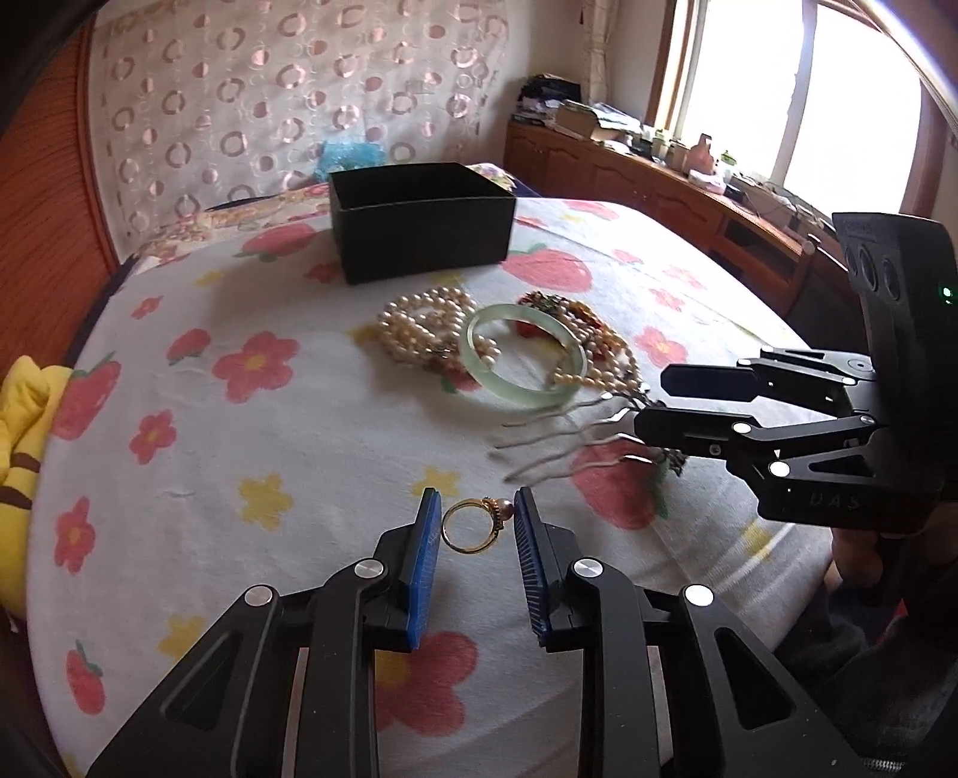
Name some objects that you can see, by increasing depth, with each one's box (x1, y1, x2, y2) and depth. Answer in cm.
- light green jade bangle: [459, 303, 586, 409]; 17.5 cm
- white pearl necklace: [378, 287, 501, 372]; 18.9 cm
- white pearl necklace: [519, 292, 647, 396]; 20.5 cm
- black open box: [330, 163, 516, 284]; 21.2 cm
- wooden cabinet: [505, 124, 807, 315]; 89.9 cm
- pink bottle: [686, 133, 715, 175]; 111.3 cm
- cardboard box: [554, 105, 622, 141]; 135.0 cm
- blue plastic bag: [315, 142, 387, 183]; 153.9 cm

